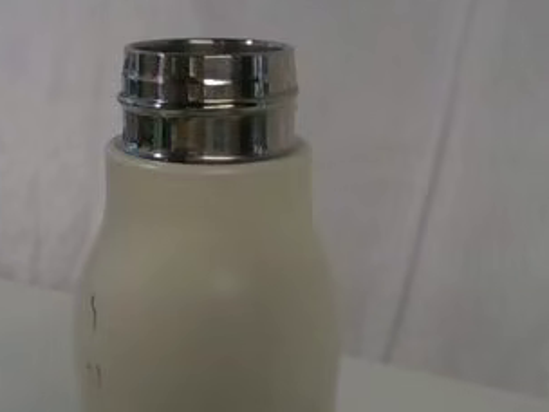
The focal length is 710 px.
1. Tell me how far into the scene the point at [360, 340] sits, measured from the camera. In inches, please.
21.0
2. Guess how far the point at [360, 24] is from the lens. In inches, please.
18.8
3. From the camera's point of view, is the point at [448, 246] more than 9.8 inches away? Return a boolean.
True
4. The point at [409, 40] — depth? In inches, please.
18.5
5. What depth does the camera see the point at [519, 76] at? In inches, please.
17.9
